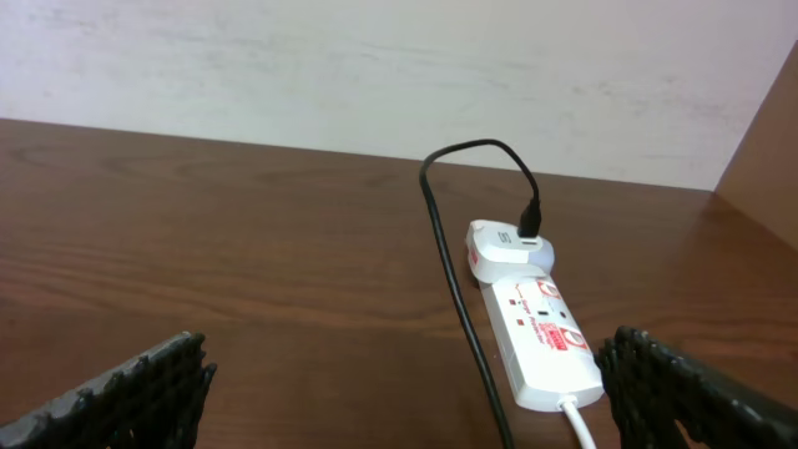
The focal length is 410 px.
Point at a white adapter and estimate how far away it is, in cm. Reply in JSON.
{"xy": [546, 356], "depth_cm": 27.5}
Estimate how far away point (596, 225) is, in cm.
49.4
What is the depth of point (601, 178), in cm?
63.2
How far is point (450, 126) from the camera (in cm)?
59.2
